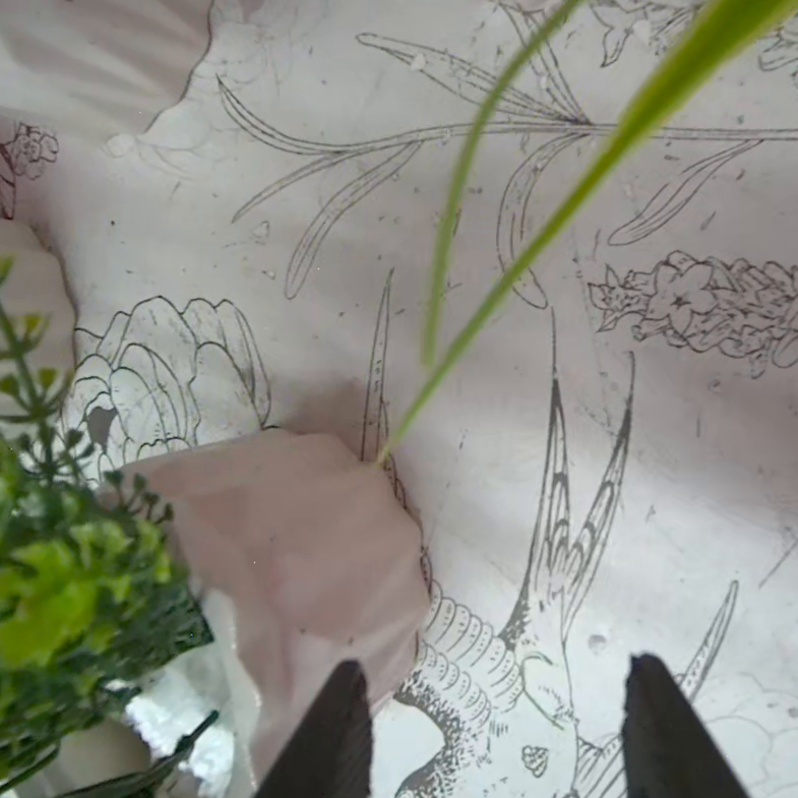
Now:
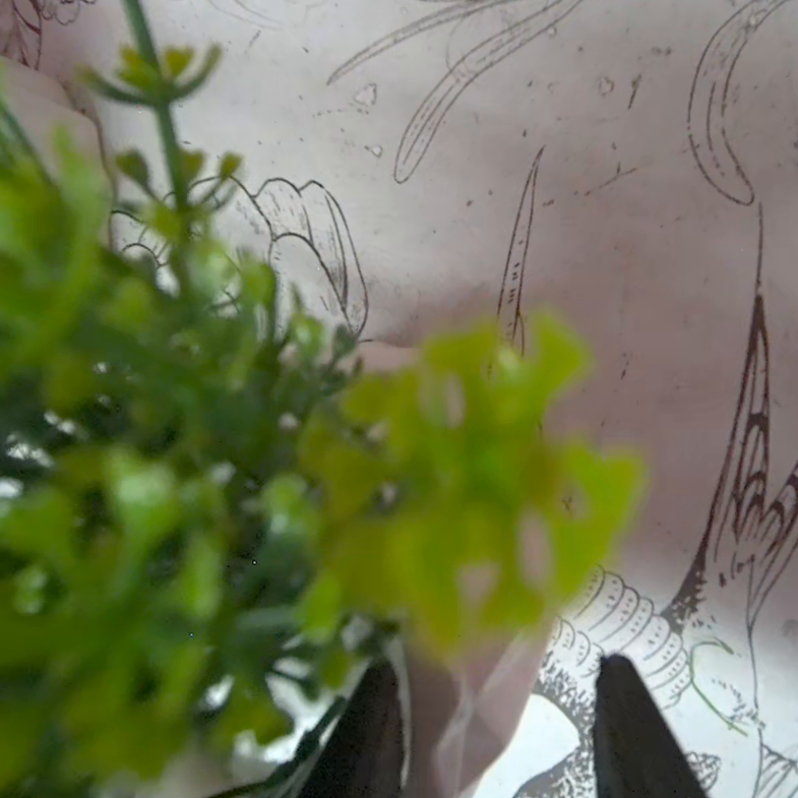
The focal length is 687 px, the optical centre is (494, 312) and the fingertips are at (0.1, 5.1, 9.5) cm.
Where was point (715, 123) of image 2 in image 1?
[516, 245]
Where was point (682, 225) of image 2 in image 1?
[497, 326]
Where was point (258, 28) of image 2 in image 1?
[179, 179]
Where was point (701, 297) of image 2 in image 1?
[514, 382]
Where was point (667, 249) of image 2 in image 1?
[487, 345]
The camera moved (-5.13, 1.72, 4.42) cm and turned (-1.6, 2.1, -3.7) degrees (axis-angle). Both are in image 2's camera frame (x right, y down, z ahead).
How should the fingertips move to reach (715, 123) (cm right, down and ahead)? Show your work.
In image 1: (516, 245)
Lens distortion: small
With the camera's turn undone = (516, 245) rotated by (1.6, -2.1, 3.7) degrees = (496, 226)
Parallax in x = 496 - 715 = -219 px
Pixels from centre = 496 - 494 = 2 px
Depth = (focal length * move right - pixels from centre * move ahead) / parallax = (687 * (-5.13) - 2 * 4.42) / (-219) = (-3524.31 - 8.84) / (-219) = -3533.15 / (-219) = 16.1 cm
Right of the camera: about 5.2 cm
Down from the camera: about -4.1 cm
From the fingertips = (right, down, depth) - fingertips = (5.2, -4.1, 16.1) - (0.1, 5.1, 9.5) = (5.1, -9.2, 6.6) cm
Between the fingers? no
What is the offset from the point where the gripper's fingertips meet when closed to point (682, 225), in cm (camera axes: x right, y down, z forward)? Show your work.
In image 1: (497, 326)
Lens distortion: small
With the camera's turn undone = (497, 326) rotated by (1.6, -2.1, 3.7) degrees = (472, 306)
Parallax in x = 472 - 682 = -210 px
Pixels from centre = 472 - 494 = -22 px
Depth = (focal length * move right - pixels from centre * move ahead) / parallax = (687 * (-5.13) - (-22) * 4.42) / (-210) = (-3524.31 - (-97.24)) / (-210) = -3427.07 / (-210) = 16.3 cm
Right of the camera: about 4.5 cm
Down from the camera: about -1.9 cm
From the fingertips = (right, down, depth) - fingertips = (4.5, -1.9, 16.3) - (0.1, 5.1, 9.5) = (4.4, -7.0, 6.8) cm
Between the fingers? no
